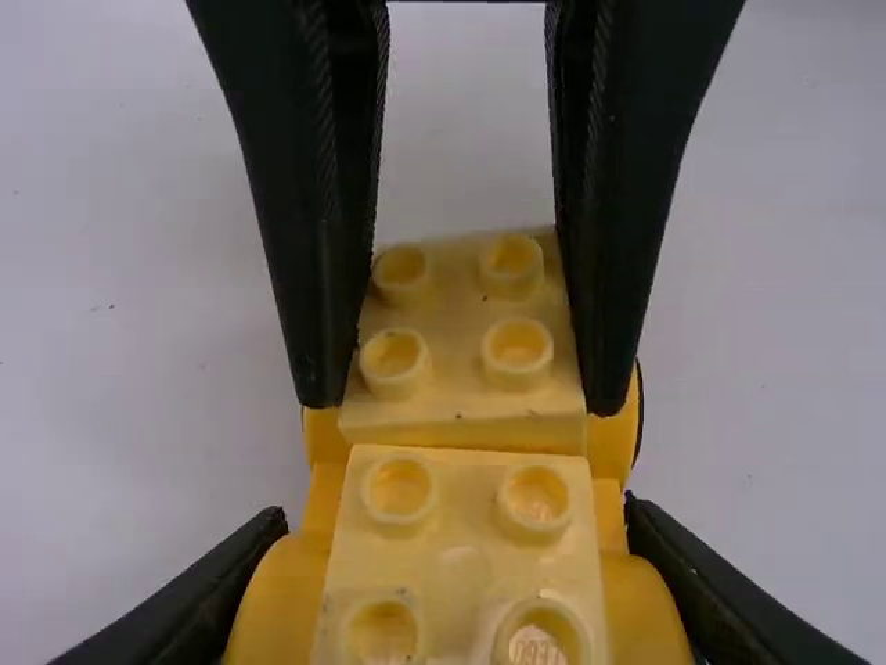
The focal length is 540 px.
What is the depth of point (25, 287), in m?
0.143
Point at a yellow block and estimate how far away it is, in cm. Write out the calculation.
Location: (465, 560)
Edge pixels: (331, 554), (597, 554)
Apparent span = 597 - 331 = 266 px
Real span ≈ 3.1 cm
Depth = focal length × real span / apparent span = 540 × 3.1 / 266 = 6.3 cm
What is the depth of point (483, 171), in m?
0.179
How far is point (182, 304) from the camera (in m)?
0.141
